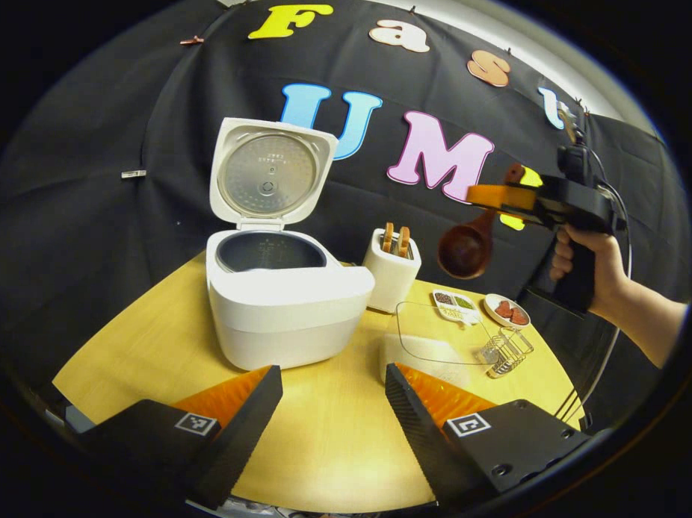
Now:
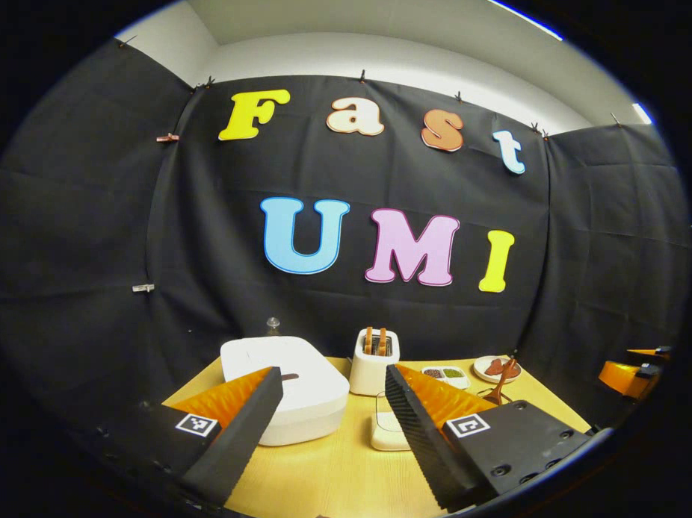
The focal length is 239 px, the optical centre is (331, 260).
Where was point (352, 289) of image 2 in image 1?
[371, 185]
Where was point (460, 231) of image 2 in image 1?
[494, 154]
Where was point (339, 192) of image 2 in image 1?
[373, 88]
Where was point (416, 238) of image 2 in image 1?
[448, 147]
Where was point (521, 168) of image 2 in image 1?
[560, 125]
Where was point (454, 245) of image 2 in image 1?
[485, 166]
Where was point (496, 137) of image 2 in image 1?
[541, 91]
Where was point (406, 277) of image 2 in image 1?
[430, 183]
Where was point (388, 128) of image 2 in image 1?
[434, 51]
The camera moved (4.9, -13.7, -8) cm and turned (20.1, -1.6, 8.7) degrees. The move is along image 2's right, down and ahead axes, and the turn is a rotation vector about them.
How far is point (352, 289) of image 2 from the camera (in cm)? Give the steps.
In image 1: (371, 185)
Lens distortion: too large to triangulate
Estimated depth: about 86.0 cm
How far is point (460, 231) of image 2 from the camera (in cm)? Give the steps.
In image 1: (494, 154)
Lens distortion: too large to triangulate
Estimated depth: about 80.3 cm
